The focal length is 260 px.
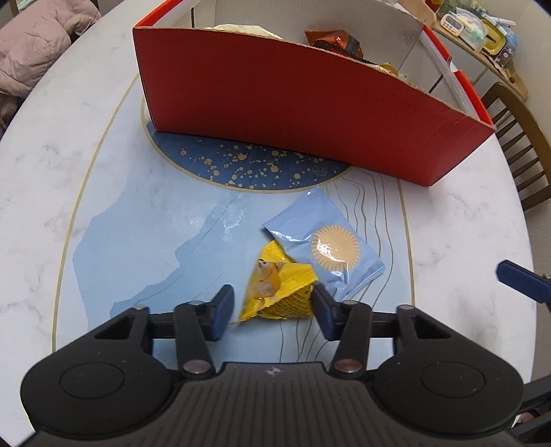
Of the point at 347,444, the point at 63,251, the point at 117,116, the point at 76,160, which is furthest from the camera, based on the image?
the point at 117,116

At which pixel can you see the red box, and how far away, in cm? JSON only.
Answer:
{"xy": [303, 113], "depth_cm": 17.0}

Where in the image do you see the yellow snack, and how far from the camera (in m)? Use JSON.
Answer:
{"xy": [279, 291], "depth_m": 0.138}

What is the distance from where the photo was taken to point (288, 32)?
0.271 meters

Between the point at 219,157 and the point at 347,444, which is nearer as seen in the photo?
the point at 347,444

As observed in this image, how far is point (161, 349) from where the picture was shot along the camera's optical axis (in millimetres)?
145

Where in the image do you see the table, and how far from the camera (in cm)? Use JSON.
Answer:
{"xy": [69, 144], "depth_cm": 18.5}

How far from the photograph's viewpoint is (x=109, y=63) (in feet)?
0.757

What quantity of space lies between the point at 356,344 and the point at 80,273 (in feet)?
0.621

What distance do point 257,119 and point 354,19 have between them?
0.751 feet

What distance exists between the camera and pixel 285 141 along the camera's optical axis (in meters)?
0.205

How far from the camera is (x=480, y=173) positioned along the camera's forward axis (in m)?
0.273

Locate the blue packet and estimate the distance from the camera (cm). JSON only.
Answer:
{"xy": [331, 248], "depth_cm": 17.6}

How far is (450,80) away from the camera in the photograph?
18.4 centimetres

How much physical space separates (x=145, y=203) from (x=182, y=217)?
0.033 m

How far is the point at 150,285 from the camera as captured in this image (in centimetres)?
16.1

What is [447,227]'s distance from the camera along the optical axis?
22.5 centimetres

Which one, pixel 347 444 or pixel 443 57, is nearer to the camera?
pixel 347 444

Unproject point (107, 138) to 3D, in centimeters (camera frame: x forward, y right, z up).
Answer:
(19.4, -15.4, 8.5)

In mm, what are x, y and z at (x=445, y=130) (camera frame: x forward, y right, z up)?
(151, 130, 74)

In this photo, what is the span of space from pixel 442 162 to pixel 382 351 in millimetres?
170
